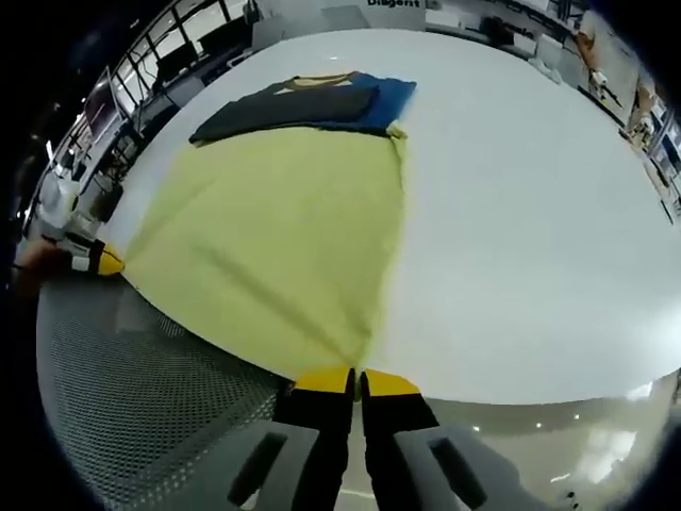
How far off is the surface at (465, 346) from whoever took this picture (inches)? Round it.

5 in

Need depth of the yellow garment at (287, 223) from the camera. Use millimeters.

175 mm

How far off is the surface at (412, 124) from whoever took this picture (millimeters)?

212 mm

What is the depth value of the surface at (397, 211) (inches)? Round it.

7 in

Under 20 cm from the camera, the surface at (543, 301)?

Yes

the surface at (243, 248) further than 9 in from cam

No

